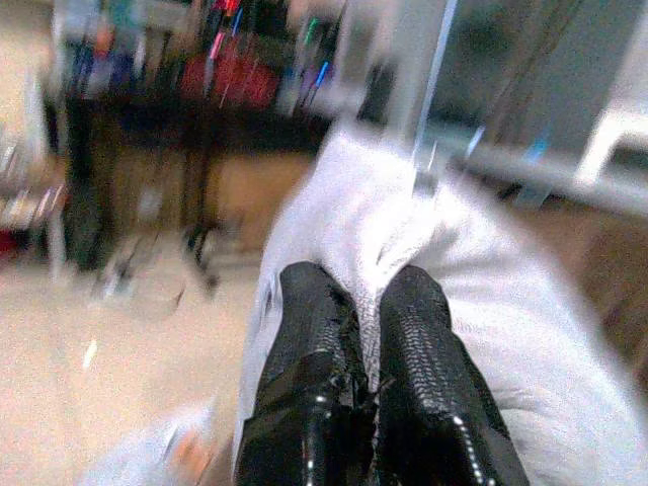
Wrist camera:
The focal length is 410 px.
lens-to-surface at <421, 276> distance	79 millimetres.
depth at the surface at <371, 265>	82 millimetres.
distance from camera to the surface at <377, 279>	79 millimetres.
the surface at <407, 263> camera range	88 millimetres.
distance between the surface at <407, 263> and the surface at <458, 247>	28 millimetres.
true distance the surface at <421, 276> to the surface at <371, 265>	10 millimetres.
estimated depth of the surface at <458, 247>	109 millimetres.
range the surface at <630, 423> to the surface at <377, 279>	63 millimetres.
